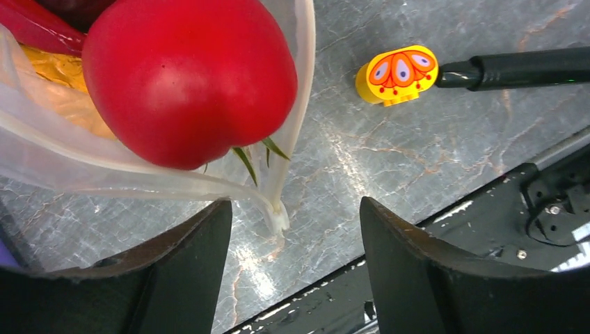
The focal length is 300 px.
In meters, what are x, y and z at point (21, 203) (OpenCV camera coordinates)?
(-0.241, 0.031, 0.258)

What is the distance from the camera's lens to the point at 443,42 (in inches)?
11.17

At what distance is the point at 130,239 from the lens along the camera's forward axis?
0.887ft

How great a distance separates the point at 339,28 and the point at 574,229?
31.3 cm

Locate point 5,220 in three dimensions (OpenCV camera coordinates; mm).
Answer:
(-255, 46, 258)

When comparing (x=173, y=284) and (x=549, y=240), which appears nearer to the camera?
(x=173, y=284)

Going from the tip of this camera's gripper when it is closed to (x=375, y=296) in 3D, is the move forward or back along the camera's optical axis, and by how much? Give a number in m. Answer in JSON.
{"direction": "back", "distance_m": 0.028}

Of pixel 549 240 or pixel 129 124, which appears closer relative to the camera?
pixel 129 124

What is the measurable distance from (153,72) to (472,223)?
1.037ft

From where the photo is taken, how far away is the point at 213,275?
0.116 m

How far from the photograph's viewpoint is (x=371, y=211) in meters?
0.127

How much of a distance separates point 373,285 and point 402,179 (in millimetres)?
185

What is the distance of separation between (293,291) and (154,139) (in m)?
0.229

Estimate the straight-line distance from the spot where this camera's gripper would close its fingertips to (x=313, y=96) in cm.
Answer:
15.3

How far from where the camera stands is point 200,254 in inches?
3.96

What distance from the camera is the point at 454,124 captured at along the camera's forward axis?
292mm

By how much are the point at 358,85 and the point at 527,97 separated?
6.99 inches

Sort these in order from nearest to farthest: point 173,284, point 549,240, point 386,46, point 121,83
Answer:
point 173,284 → point 121,83 → point 386,46 → point 549,240

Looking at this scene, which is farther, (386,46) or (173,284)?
(386,46)

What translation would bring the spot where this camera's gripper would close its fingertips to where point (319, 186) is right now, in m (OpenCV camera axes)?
(0.021, -0.001, 0.135)

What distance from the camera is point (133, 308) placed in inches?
2.39

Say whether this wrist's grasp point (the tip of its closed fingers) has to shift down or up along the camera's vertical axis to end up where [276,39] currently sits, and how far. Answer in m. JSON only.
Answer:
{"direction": "up", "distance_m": 0.067}

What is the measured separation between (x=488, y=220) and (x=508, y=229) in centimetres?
2.4

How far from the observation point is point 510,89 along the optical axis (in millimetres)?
295

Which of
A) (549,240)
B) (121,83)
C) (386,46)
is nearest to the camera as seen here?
(121,83)

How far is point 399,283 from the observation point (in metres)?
0.093

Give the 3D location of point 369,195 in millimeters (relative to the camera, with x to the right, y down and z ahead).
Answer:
(67, 26, 290)
